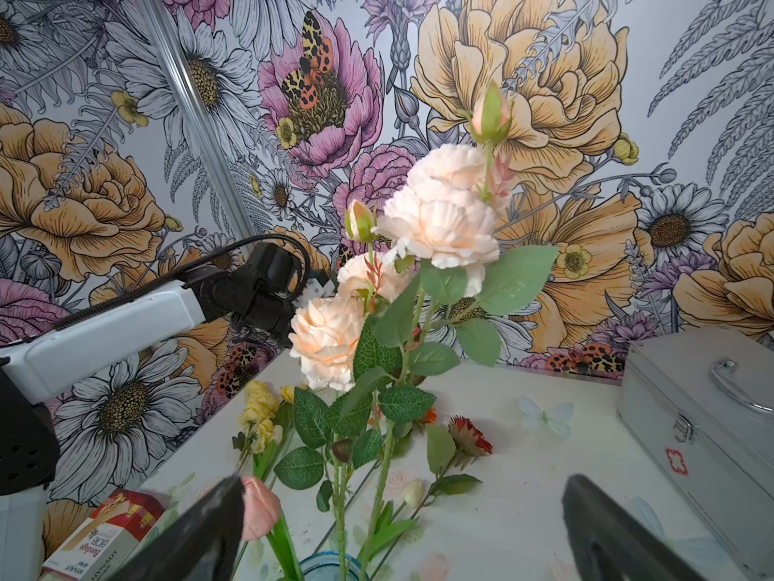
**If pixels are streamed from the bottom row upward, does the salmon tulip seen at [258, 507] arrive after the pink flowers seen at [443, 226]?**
no

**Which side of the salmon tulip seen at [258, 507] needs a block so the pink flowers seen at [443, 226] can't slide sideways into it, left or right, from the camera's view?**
right

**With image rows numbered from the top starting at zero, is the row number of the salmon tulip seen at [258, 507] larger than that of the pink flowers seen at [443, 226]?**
yes

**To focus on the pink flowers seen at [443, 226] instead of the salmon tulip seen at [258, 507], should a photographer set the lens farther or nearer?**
nearer

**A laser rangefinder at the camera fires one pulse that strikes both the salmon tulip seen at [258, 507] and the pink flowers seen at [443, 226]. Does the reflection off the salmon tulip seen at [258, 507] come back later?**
yes

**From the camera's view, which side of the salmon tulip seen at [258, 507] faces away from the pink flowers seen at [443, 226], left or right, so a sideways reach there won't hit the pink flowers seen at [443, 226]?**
left

